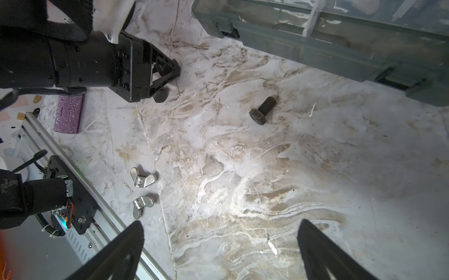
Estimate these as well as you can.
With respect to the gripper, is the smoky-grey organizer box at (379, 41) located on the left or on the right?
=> I'd say right.
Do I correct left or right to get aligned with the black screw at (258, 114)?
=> Easy: right.
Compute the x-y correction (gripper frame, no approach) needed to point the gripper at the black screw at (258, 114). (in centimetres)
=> It's 4.4 centimetres right and 2.6 centimetres up.
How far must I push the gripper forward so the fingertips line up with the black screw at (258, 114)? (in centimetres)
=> Estimated 12.5 centimetres.
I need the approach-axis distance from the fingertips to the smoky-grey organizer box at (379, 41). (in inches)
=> Approx. 5.4 inches.
